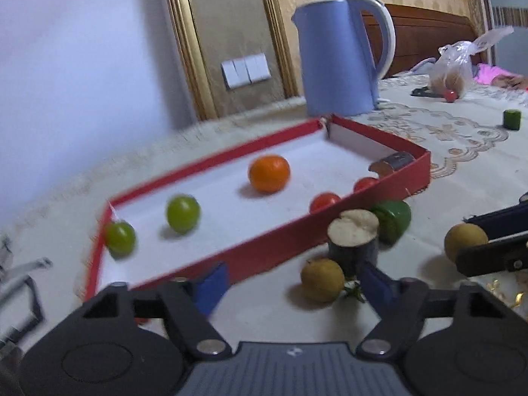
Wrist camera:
If a slot were cut just big enough for the blue kettle to pass through lying flat, could the orange near (267, 172) also pass through it?
A. no
B. yes
B.
With image rows numbered from the top starting at zero, is the row number of the orange near (267, 172) larger than that of the blue kettle?
A. yes
B. no
A.
The left gripper takes the orange near (267, 172) and the right gripper takes the blue kettle, both held across their width. Which gripper is opened further, left arm or right arm?
A. left arm
B. right arm
B.
If both were the same real size, which would look bigger in the photo: the blue kettle or the orange near (267, 172)?
A. the orange
B. the blue kettle
A.
Is `depth(the blue kettle) - depth(the orange near (267, 172))` positive or negative?
A. negative
B. positive
B.
